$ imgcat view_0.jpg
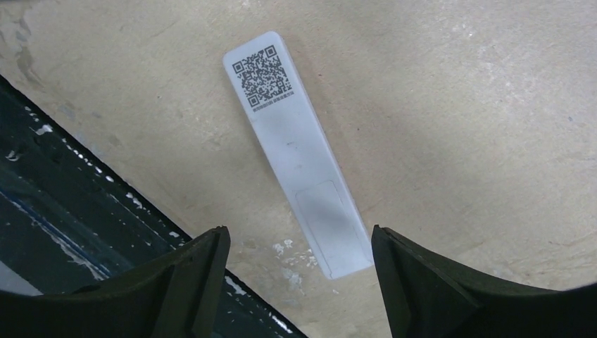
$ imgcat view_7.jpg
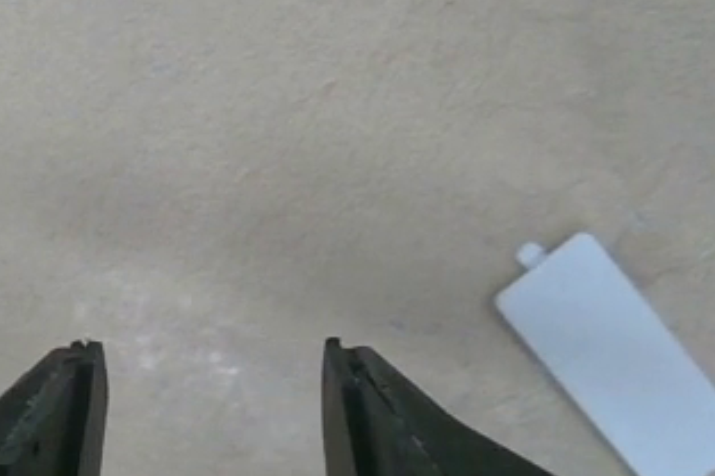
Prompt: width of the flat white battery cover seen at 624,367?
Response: 2.5 cm

